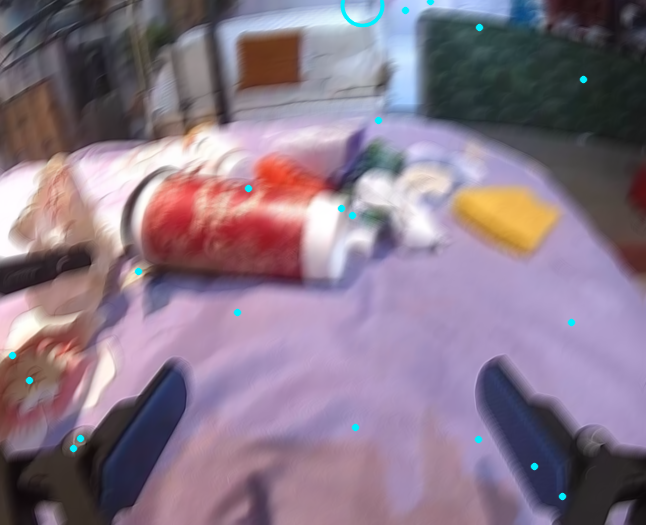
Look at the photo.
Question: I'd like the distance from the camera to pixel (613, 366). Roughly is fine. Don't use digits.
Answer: seven inches

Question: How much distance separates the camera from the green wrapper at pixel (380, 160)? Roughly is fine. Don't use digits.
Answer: fourteen inches

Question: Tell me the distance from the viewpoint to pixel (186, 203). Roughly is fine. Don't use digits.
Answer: ten inches

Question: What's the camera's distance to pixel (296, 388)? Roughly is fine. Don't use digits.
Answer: eight inches

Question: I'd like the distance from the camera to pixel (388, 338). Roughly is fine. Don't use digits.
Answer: nine inches

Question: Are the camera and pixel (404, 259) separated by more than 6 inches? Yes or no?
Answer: yes

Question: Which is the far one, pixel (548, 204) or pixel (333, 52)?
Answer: pixel (333, 52)

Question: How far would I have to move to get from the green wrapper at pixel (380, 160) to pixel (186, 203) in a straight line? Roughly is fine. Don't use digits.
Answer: eight inches

